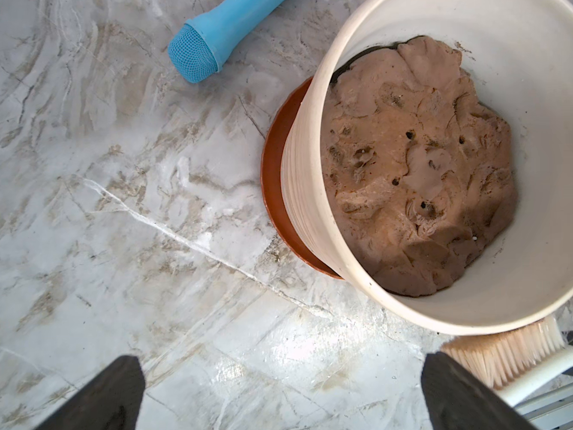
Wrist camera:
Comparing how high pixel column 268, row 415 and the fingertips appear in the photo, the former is lower.
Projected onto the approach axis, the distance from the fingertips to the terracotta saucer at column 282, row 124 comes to 24.8 cm.
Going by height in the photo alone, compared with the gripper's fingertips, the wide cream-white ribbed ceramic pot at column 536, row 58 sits higher.
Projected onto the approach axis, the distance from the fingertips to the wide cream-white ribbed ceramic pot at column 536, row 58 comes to 17.1 cm.
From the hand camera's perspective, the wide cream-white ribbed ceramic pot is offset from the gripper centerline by 8.3 cm up.
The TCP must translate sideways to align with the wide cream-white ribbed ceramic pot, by 18.5 cm right.
